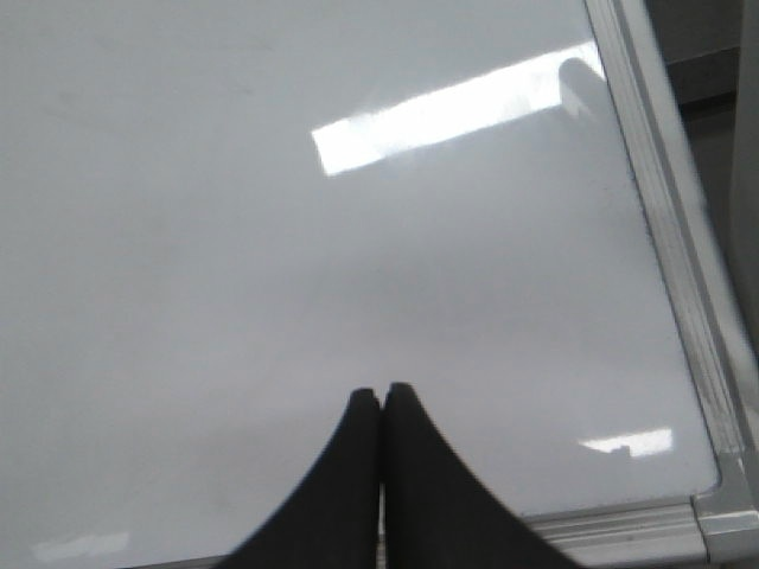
Along where the gripper points, the separation between its tips and the whiteboard at (236, 236) is 14 cm.
To line up with the whiteboard at (236, 236), the gripper must shift left.
